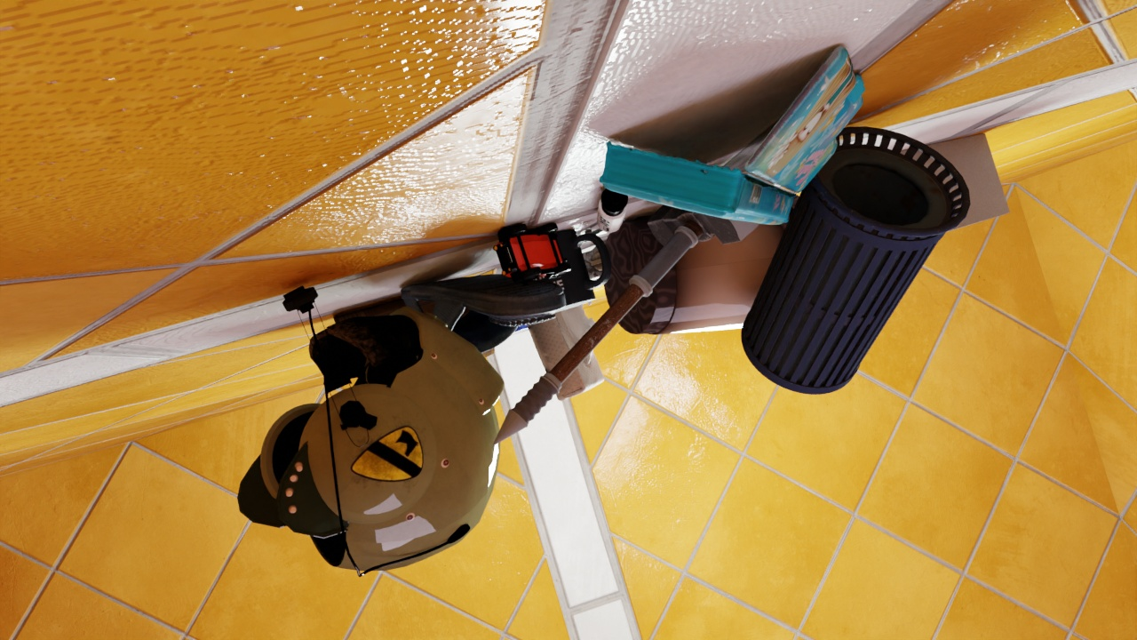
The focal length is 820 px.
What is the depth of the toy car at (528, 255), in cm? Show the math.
Edge pixels: (494, 249), (567, 249)
Physical span parallel to the image plane ~ 6.8 cm
Span in the image = 567 - 494 = 73 px
Depth = focal length * physical span / span in the image = 820 * 6.8 / 73 = 76.4 cm
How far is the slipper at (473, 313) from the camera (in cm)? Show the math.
Edge pixels: (405, 305), (562, 286)
Physical span parallel to the image plane ~ 16.6 cm
Span in the image = sqrt((562 - 405)**2 + (305 - 286)**2) = 158 px
Depth = focal length * physical span / span in the image = 820 * 16.6 / 158 = 86.2 cm
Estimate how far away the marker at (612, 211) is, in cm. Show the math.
Edge pixels: (606, 188), (606, 234)
Physical span parallel to the image plane ~ 4.1 cm
Span in the image = 234 - 188 = 46 px
Depth = focal length * physical span / span in the image = 820 * 4.1 / 46 = 73.1 cm
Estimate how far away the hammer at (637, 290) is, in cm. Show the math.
Edge pixels: (496, 439), (748, 222)
Physical span parallel to the image plane ~ 30.7 cm
Span in the image = sqrt((748 - 496)**2 + (439 - 222)**2) = 333 px
Depth = focal length * physical span / span in the image = 820 * 30.7 / 333 = 75.6 cm
